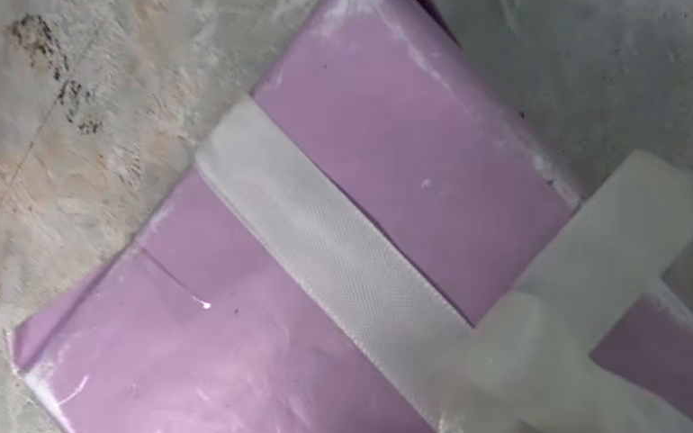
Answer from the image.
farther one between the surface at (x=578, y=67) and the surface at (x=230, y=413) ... the surface at (x=578, y=67)
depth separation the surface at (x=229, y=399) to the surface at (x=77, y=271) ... 99 mm
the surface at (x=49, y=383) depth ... 152 mm
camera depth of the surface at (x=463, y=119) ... 138 mm
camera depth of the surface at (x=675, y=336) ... 127 mm
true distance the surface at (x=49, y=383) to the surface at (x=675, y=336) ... 149 mm
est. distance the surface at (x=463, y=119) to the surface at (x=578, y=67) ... 97 mm
